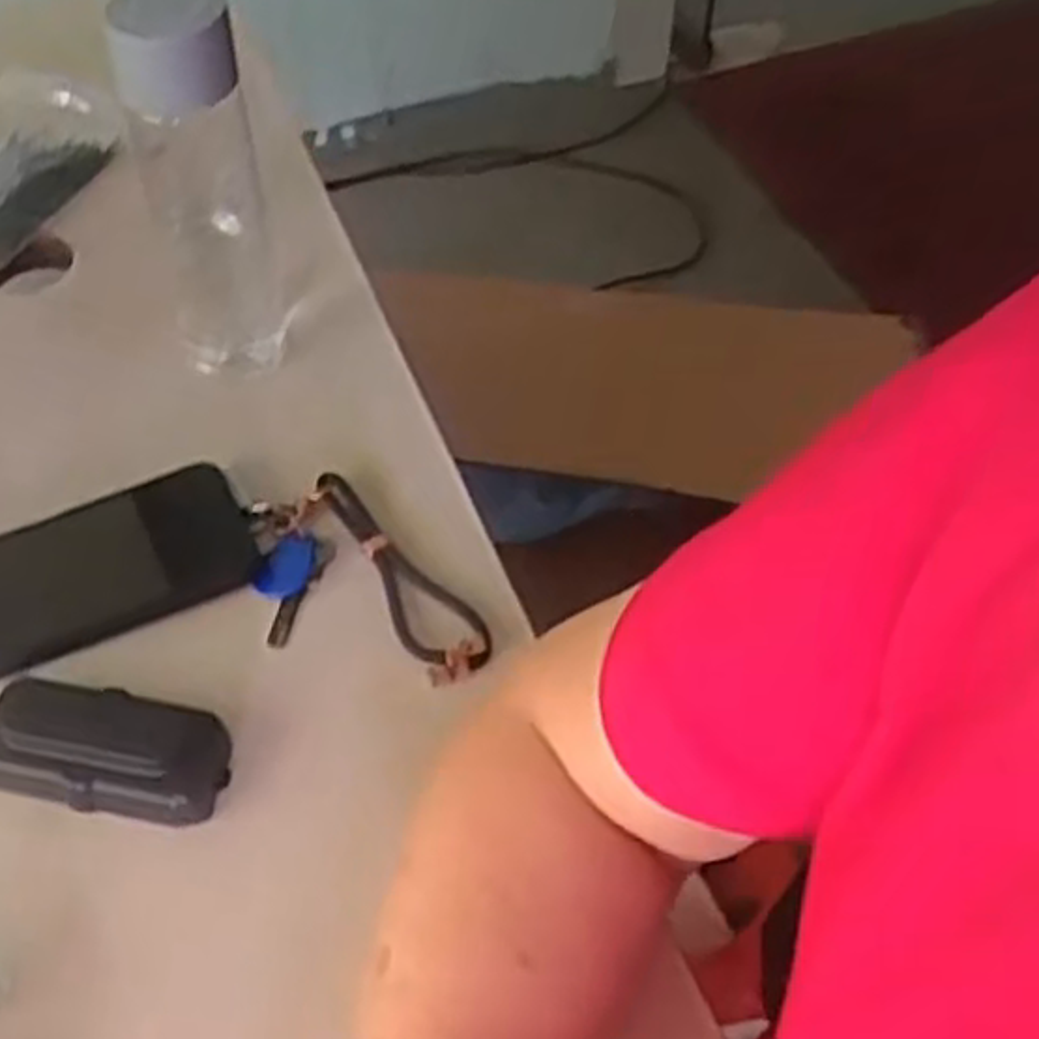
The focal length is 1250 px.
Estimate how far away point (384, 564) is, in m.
0.567
